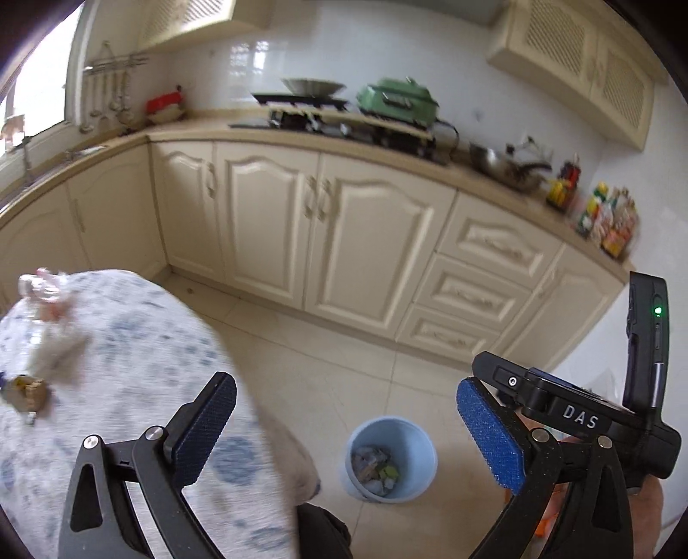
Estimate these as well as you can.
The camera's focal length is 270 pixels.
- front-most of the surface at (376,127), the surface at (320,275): the surface at (376,127)
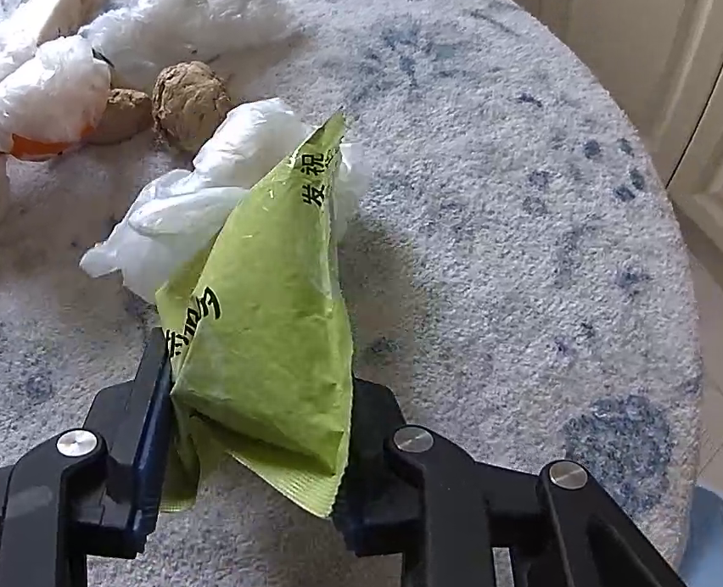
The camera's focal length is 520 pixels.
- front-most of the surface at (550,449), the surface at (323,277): the surface at (323,277)
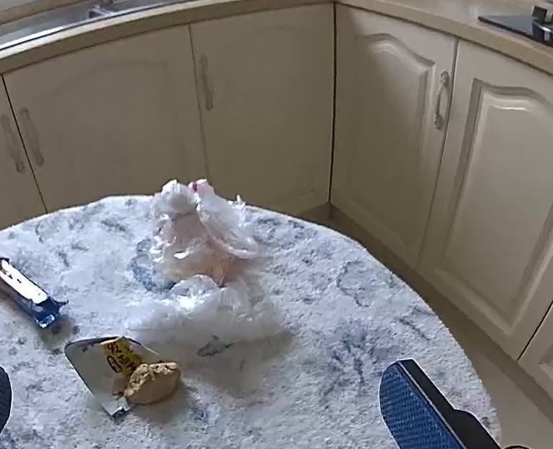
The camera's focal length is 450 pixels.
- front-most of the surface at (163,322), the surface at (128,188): the surface at (163,322)
